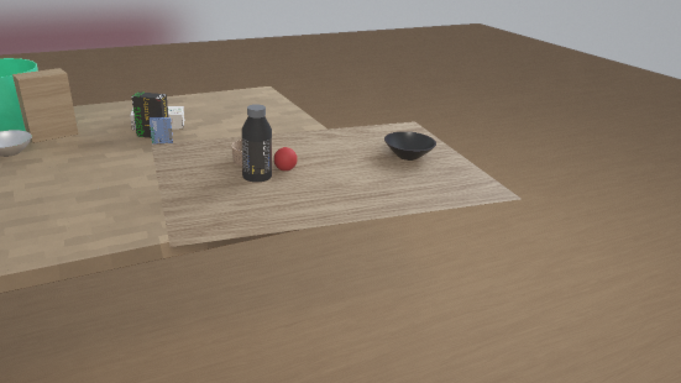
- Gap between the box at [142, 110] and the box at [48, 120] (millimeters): 119 mm
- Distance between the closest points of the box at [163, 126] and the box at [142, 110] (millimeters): 16 mm
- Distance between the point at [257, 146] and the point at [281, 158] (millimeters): 63 mm
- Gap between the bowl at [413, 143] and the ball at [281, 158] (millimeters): 178 mm
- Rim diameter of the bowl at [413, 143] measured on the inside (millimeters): 92 mm
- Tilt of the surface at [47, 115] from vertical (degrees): 0°
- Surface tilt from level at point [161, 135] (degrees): 90°
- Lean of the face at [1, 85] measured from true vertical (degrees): 2°
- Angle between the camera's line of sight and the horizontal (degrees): 27°
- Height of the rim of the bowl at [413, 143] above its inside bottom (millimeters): 29 mm
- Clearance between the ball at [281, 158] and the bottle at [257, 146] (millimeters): 9 mm
